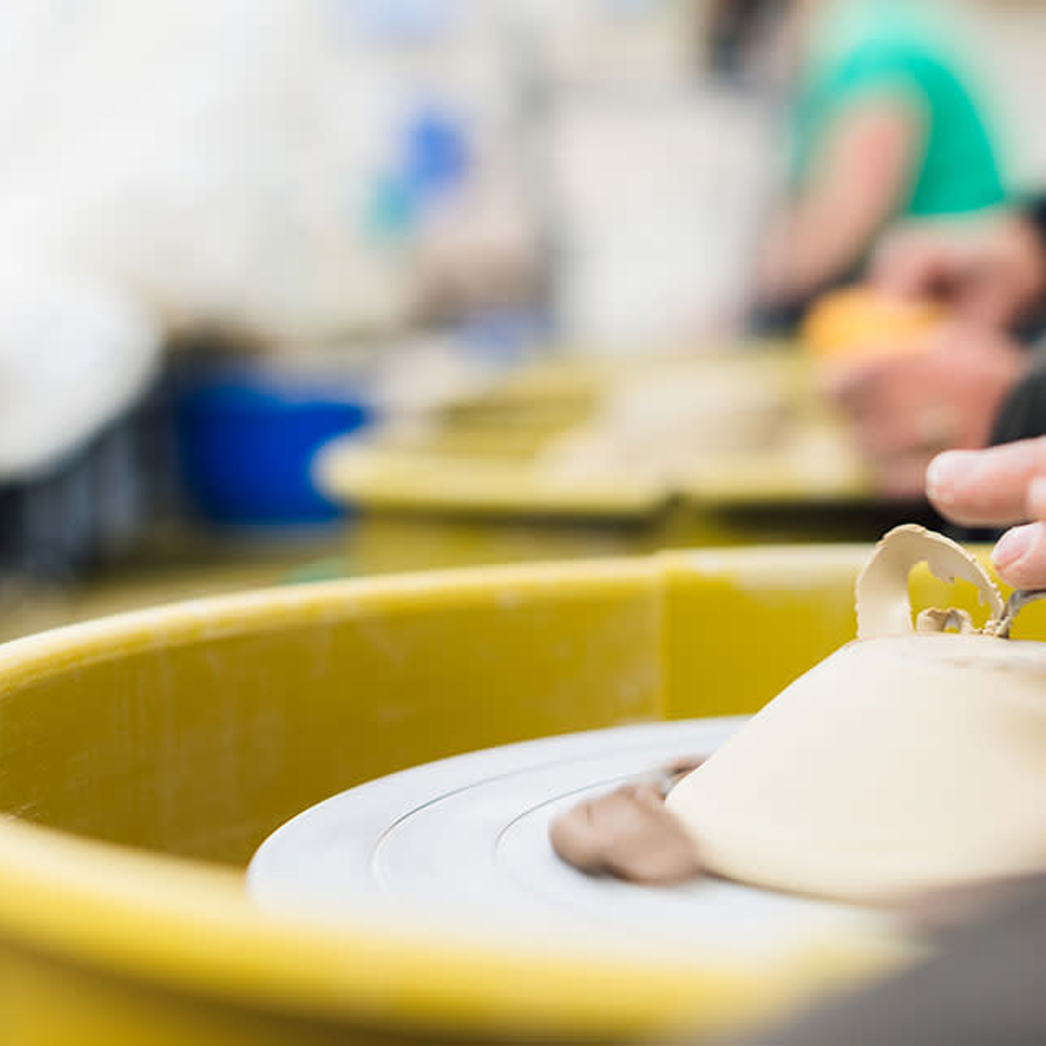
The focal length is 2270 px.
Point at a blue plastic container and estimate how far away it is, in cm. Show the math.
Position in the image: (259, 445)
Opposite edges: (179, 458), (372, 418)
Size in pixels = sqrt((372 - 179)**2 + (458 - 418)**2) = 197 px
Actual size ~ 25.9 cm
Depth = focal length * actual size / size in pixels = 2270 * 25.9 / 197 = 298.4 cm
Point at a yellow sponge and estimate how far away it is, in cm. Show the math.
Position in the image: (866, 325)
Opposite edges: (800, 328), (941, 320)
Size in pixels = sqrt((941 - 800)**2 + (328 - 320)**2) = 141 px
Actual size ~ 11.5 cm
Depth = focal length * actual size / size in pixels = 2270 * 11.5 / 141 = 185.1 cm
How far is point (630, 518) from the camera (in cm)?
123.5
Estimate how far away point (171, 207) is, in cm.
248.3
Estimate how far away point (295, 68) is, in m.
2.79
